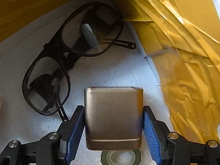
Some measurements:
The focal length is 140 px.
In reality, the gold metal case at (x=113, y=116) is forty-six millimetres wide.
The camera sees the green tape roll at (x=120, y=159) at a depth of one hundred forty-five millimetres.
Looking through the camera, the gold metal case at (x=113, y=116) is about one hundred five millimetres away.
